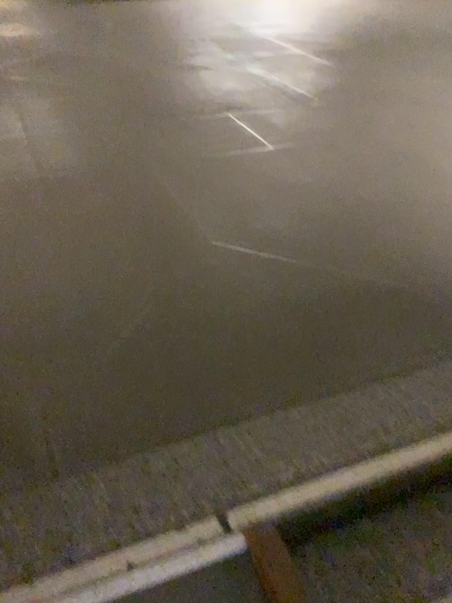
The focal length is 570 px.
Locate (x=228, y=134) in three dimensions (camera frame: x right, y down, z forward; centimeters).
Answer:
(1, -109, 373)

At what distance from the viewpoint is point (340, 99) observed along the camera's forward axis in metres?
4.54

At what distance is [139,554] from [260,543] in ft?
0.89

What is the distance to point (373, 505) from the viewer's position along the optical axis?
154 centimetres

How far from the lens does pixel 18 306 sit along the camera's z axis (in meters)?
2.08

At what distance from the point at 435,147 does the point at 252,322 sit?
227 centimetres

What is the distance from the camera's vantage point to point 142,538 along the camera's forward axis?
4.33 ft

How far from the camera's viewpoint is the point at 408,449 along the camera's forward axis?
5.04ft

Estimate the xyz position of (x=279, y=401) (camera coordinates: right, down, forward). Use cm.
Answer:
(16, 30, 170)

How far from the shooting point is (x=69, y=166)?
322 centimetres

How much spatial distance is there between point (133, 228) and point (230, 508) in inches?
60.5

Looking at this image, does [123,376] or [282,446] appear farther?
[123,376]

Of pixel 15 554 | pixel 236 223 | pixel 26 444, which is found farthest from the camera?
pixel 236 223

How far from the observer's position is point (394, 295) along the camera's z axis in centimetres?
218

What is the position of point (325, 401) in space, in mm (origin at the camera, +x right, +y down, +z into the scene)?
(296, 297, 1707)

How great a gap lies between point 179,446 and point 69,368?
49 cm

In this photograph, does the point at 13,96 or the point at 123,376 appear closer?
the point at 123,376

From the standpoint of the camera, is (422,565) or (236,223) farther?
(236,223)

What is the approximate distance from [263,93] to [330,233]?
248cm

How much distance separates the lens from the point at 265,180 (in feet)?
10.1

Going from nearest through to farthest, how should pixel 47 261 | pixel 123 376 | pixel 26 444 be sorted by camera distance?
1. pixel 26 444
2. pixel 123 376
3. pixel 47 261

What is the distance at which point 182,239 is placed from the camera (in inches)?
99.5

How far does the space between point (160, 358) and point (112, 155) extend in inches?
74.4
